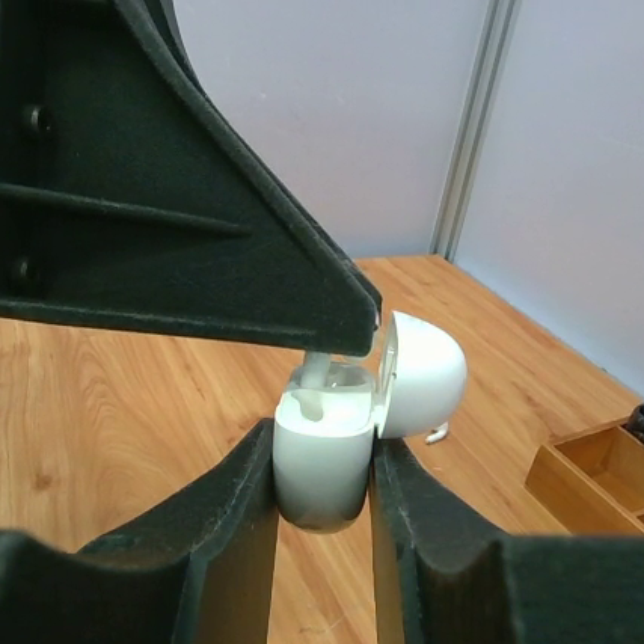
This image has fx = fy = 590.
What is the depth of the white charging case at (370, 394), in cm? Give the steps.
Real span ≈ 4.8 cm
Endpoints: (276, 495), (434, 327)
Span in the image = √((434 − 276)² + (495 − 327)²) = 231 px
Depth = focal length × real span / span in the image = 590 × 4.8 / 231 = 12.3 cm
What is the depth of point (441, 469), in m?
0.49
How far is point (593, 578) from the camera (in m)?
0.03
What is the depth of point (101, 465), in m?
0.44
